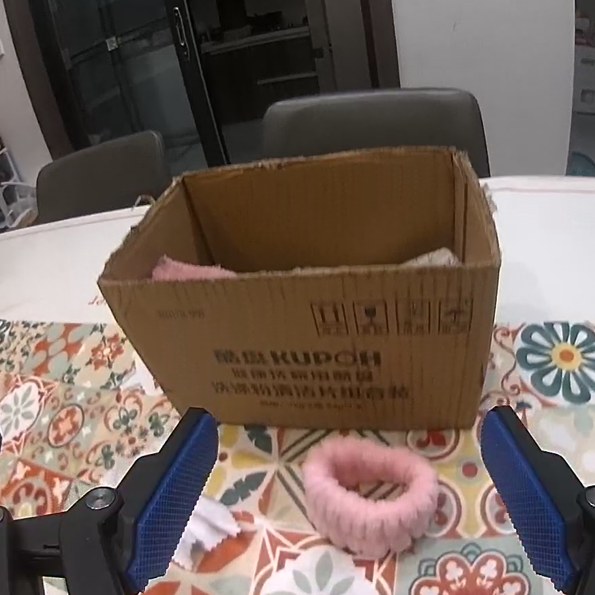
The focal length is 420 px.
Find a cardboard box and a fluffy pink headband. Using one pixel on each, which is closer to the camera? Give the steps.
Cardboard box: pixel (325, 334), depth ≈ 22.6 cm
Fluffy pink headband: pixel (374, 528), depth ≈ 20.1 cm
Depths: 20.1 < 22.6
Closer to the camera: fluffy pink headband
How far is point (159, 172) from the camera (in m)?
0.69
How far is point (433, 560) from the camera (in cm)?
21.9
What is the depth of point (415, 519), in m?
0.20
